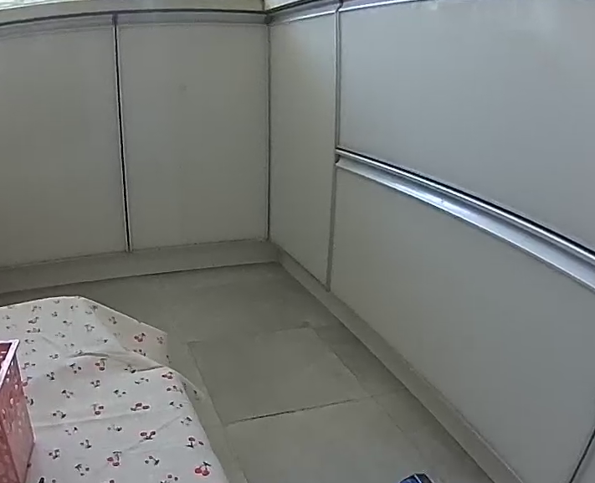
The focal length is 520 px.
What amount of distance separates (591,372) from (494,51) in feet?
1.353

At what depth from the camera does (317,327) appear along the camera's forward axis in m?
1.178

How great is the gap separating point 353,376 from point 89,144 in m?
0.843

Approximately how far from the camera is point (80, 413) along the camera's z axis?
1.392ft

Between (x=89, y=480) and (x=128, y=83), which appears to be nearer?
(x=89, y=480)

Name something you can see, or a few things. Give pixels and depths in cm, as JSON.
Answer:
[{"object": "tiled floor", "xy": [320, 442], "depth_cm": 79.9}]

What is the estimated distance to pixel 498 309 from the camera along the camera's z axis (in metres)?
0.677

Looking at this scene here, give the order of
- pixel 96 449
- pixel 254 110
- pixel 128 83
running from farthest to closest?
1. pixel 254 110
2. pixel 128 83
3. pixel 96 449

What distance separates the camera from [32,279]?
4.129 ft

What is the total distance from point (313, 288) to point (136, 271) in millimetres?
488

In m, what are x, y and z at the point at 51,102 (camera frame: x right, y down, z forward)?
(-0.582, -0.368, 1.145)

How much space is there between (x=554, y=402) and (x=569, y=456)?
7.1 cm

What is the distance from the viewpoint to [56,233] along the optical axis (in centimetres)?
125.0

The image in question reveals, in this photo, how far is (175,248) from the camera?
1.404 meters

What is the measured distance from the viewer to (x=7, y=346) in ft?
1.159

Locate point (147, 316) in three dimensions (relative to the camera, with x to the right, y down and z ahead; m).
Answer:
(-0.353, 0.175, 1.174)

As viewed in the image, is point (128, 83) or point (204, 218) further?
point (204, 218)

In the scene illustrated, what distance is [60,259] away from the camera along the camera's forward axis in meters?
1.277
